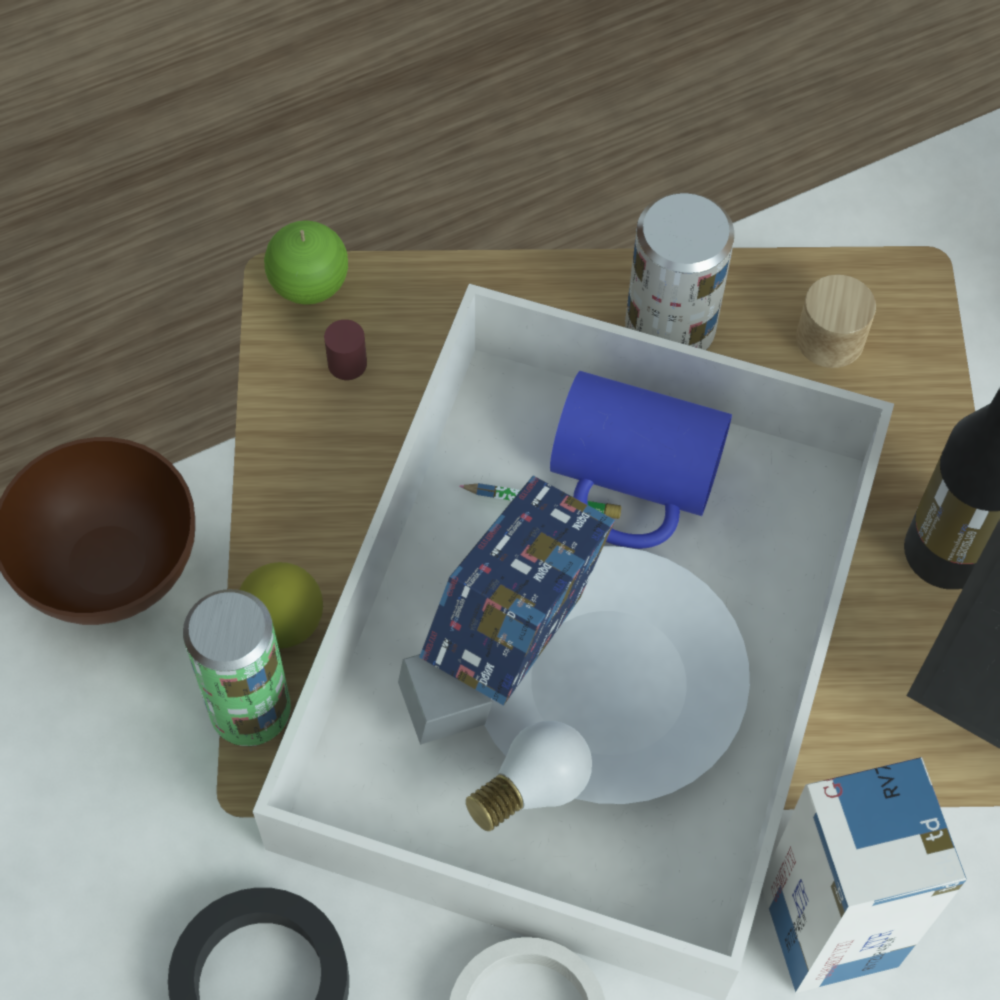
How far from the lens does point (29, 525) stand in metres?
1.282

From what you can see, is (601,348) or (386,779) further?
(601,348)

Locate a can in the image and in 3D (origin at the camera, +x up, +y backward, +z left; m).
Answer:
(238, 666), at (-0.098, -1.119, 0.154)

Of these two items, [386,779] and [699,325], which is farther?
[699,325]

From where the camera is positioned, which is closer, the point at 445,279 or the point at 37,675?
the point at 37,675

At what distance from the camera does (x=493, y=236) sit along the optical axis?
87.64 inches

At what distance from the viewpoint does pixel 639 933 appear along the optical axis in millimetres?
1104

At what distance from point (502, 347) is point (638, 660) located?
0.254 m

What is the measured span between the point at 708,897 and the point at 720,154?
4.231 ft

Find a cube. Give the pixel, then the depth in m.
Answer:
[439,701], 1.172 m

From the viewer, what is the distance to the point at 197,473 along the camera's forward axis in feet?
4.359

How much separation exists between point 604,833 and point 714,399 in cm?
31.8

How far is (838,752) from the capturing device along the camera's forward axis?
1.236 meters

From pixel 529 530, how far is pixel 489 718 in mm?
132

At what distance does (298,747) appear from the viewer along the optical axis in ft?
3.864

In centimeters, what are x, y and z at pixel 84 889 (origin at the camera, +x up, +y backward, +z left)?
(-24.3, -118.9, 26.0)

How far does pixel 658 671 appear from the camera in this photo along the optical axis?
1254 millimetres

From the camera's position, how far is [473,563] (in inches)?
44.71

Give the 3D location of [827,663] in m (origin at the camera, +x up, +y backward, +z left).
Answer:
(-0.109, -1.265, -0.218)
